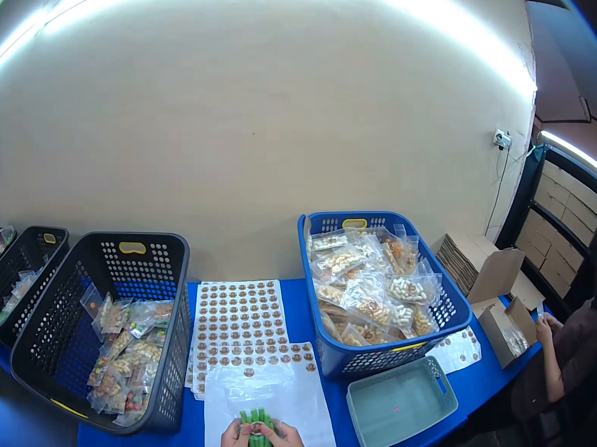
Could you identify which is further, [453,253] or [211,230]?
[453,253]

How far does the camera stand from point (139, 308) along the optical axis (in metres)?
0.602

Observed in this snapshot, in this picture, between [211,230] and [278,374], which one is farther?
[211,230]

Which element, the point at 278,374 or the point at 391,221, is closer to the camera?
the point at 278,374

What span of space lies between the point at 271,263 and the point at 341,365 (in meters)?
0.498

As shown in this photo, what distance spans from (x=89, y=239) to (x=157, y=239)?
0.260 meters

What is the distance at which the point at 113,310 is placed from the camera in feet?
1.903

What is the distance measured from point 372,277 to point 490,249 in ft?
3.081

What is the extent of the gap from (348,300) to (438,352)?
49.7 cm

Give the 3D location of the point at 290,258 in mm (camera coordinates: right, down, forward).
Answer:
(-33, 140, 928)

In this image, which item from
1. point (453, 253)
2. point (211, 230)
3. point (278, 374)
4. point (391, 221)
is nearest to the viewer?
point (278, 374)

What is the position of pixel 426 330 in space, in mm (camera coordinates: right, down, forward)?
(400, 326, 591)

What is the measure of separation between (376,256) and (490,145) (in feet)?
2.791

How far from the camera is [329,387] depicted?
0.577 metres

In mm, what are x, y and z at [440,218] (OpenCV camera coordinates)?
(723, -26, 1029)

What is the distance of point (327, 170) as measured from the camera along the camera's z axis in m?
0.829

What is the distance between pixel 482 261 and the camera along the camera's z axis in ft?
2.936

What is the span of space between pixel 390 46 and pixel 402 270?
2.750ft

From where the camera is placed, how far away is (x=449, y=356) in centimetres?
65.2

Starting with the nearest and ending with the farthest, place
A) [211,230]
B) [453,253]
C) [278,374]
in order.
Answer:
[278,374] < [211,230] < [453,253]

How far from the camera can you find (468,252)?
952 mm

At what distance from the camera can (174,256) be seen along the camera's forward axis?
2.075ft

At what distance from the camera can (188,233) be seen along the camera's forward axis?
2.583 ft
